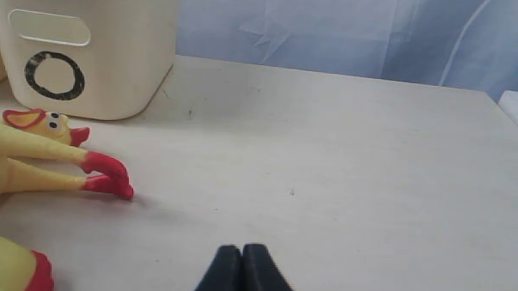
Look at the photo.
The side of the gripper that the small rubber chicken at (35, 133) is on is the left.
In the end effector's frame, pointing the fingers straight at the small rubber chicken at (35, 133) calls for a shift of 186 mm to the left and 40 mm down.
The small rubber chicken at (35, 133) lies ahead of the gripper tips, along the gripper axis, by 278 mm.
